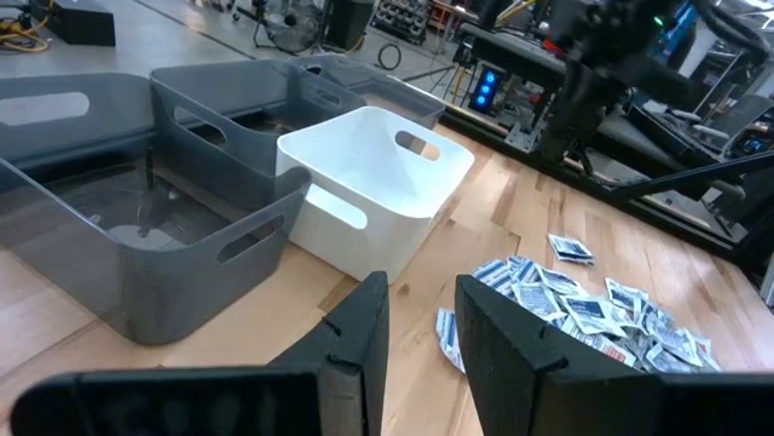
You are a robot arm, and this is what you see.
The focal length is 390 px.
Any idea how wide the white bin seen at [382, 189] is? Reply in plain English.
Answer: My estimate is 5.5 in.
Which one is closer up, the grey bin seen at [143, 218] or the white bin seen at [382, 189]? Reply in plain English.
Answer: The grey bin is closer to the camera.
